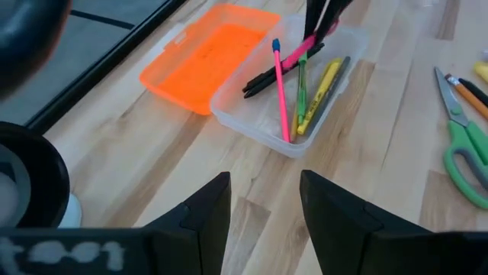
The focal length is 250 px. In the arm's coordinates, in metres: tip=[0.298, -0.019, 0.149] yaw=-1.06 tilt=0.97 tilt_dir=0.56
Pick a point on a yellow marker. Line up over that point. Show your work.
Yellow marker: at (332, 67)
Where the gripper would land: (270, 254)
Offset right in the image ≈ 0.101 m
Offset up in the image ≈ 0.232 m
Image right, in the arm's axes = (cos(yaw), sin(yaw)) = (cos(-1.06), sin(-1.06)) = (0.489, -0.872)
Image up, in the arm's axes = (-sin(yaw), cos(yaw)) = (0.872, 0.489)
Move = offset right × image right + offset up × image up = 0.101 × (0.489, -0.872) + 0.232 × (0.872, 0.489) = (0.252, 0.025) m
New position = tip + move = (0.298, -0.019) + (0.252, 0.025) = (0.550, 0.006) m
Length of the move = √(0.252² + 0.025²) = 0.253 m
Lined up already (within 0.02 m)? 0.253 ≥ 0.02, so no
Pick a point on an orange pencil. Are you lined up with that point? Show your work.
Orange pencil: at (453, 80)
Where the gripper would land: (270, 254)
Offset right in the image ≈ 0.247 m
Offset up in the image ≈ 0.195 m
Image right, in the arm's axes = (cos(yaw), sin(yaw)) = (cos(-1.06), sin(-1.06)) = (0.489, -0.872)
Image up, in the arm's axes = (-sin(yaw), cos(yaw)) = (0.872, 0.489)
Move = offset right × image right + offset up × image up = 0.247 × (0.489, -0.872) + 0.195 × (0.872, 0.489) = (0.291, -0.120) m
New position = tip + move = (0.298, -0.019) + (0.291, -0.120) = (0.589, -0.139) m
Length of the move = √(0.291² + (-0.120)²) = 0.315 m
Lined up (within 0.02 m)? 0.315 ≥ 0.02, so no
